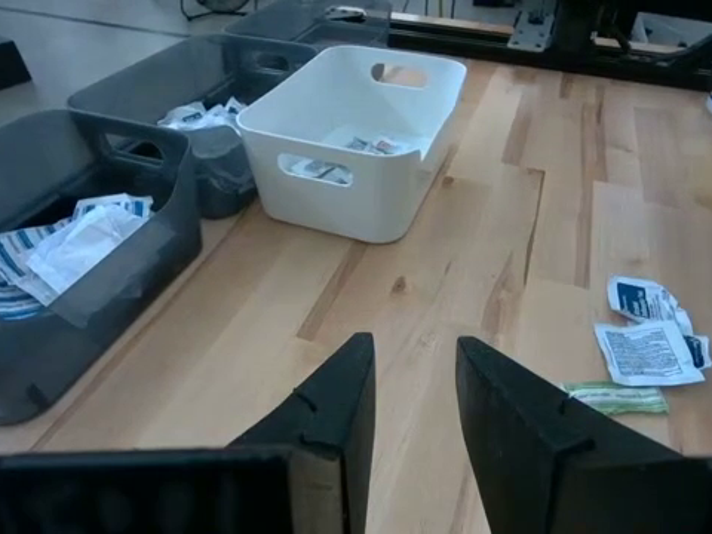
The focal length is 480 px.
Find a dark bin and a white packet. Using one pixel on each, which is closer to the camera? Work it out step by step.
Dark bin: at (5, 184), depth ≈ 33.2 cm
White packet: at (647, 355), depth ≈ 29.2 cm
Comparison: 29.2 < 33.2
Answer: white packet
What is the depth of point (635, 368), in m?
0.286
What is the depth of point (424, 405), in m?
0.274
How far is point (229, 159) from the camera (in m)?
0.387
